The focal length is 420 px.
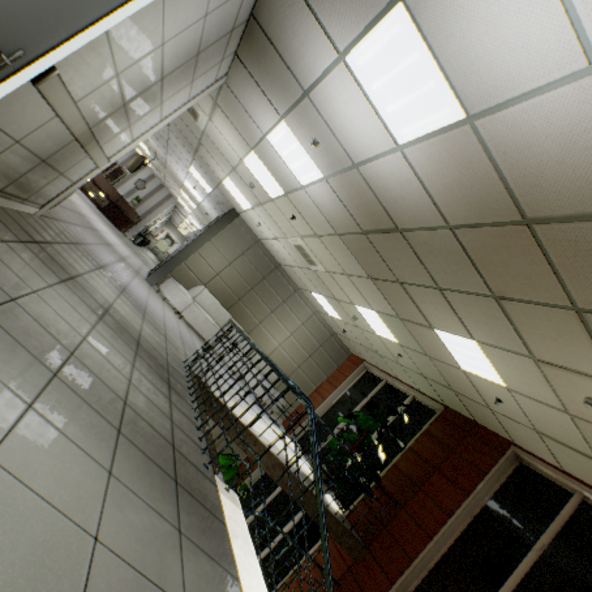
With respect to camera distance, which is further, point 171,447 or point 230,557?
point 171,447

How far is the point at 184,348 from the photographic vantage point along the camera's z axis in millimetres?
7897

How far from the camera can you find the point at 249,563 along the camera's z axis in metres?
2.72

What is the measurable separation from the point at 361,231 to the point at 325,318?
7.60 m

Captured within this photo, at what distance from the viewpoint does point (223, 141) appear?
8.57 meters

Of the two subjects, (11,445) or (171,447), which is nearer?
(11,445)

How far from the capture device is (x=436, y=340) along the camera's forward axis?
23.3 ft

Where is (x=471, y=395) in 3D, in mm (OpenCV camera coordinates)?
(3282, 1849, 7679)

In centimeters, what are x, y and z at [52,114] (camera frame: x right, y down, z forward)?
(-195, -147, 342)

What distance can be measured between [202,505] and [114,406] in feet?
2.88

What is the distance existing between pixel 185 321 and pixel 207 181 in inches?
169

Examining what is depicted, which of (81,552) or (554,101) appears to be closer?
(81,552)

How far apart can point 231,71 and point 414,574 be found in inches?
337

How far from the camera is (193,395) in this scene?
17.4 feet

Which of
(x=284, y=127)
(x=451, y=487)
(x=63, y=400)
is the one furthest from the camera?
(x=451, y=487)

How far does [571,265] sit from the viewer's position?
336cm

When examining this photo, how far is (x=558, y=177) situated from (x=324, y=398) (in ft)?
36.7

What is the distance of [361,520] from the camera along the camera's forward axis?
8647mm

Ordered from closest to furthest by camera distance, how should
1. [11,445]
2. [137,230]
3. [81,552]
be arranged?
[81,552] < [11,445] < [137,230]

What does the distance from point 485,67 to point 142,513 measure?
3.34 metres

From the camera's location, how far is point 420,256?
5.35 m

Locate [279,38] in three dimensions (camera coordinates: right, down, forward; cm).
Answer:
(-16, -274, 436)

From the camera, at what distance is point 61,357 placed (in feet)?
8.98
